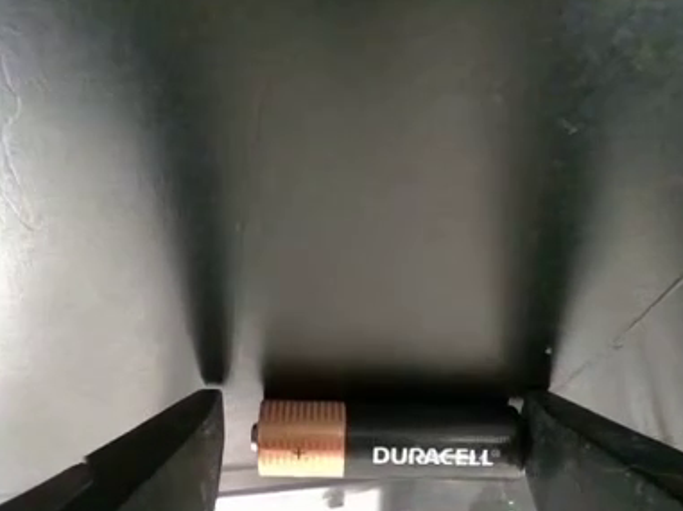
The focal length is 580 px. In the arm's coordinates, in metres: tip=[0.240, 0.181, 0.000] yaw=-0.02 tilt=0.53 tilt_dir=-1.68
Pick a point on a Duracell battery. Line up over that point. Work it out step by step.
Duracell battery: at (318, 438)
Spot straight below the gripper: (367, 416)
Offset right in the picture ≈ -0.009 m
Offset up in the picture ≈ 0.000 m
Picture right, in the arm's axes = (cos(yaw), sin(yaw)) = (cos(-0.02), sin(-0.02)) = (1.000, -0.020)
Picture up, in the arm's axes = (-sin(yaw), cos(yaw)) = (0.020, 1.000)
Move = offset right × picture right + offset up × picture up = -0.009 × (1.000, -0.020) + 0.000 × (0.020, 1.000) = (-0.009, 0.000) m
Target = tip + move = (0.240, 0.181) + (-0.009, 0.000) = (0.231, 0.181) m
Length of the move = √((-0.009)² + 0.000²) = 0.009 m
Lined up already (within 0.02 m)? 0.009 < 0.02, so yes
